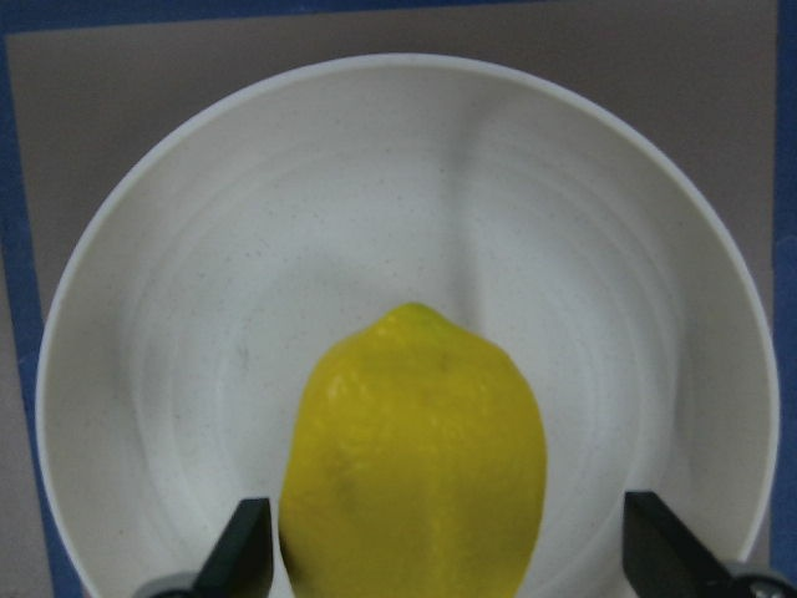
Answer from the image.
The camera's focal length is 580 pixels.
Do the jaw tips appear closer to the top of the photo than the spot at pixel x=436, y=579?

yes

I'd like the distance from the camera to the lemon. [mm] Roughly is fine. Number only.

117

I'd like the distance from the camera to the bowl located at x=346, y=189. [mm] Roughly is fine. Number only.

167

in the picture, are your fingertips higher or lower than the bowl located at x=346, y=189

lower

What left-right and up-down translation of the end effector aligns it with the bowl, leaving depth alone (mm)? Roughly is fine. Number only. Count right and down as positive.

[-27, -88]

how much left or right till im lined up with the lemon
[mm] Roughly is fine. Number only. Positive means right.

-9

